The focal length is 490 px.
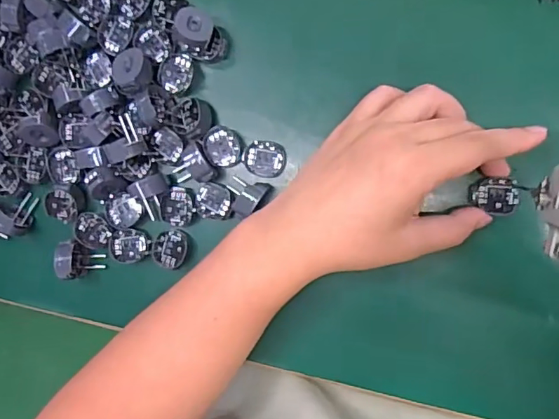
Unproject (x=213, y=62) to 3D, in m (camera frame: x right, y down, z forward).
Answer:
(-0.047, -0.105, 0.352)

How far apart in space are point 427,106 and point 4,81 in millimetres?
300

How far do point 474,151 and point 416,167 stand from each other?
34 mm

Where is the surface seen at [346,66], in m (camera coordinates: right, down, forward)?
(0.047, -0.099, 0.343)

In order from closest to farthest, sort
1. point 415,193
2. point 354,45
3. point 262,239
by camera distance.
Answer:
point 415,193, point 262,239, point 354,45

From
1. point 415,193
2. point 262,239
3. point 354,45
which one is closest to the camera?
point 415,193

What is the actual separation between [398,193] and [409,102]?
6.4cm

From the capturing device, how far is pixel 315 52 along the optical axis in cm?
34.6

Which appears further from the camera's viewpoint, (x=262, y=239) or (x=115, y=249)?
(x=115, y=249)

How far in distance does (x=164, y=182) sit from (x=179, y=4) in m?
0.122

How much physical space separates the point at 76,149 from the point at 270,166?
0.143m

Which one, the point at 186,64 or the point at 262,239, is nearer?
the point at 262,239

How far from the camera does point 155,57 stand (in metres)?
0.349

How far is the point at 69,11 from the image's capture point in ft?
1.141

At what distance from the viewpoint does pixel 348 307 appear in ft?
1.157

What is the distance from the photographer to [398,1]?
33.3 cm

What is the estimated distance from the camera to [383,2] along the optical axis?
0.334 metres

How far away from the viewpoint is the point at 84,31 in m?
0.344

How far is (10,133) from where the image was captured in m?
0.368

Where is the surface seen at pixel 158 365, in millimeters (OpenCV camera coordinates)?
(-78, 101, 320)

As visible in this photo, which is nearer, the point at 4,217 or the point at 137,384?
the point at 137,384

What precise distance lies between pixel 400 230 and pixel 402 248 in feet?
0.045

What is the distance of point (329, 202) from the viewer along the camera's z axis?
291 millimetres
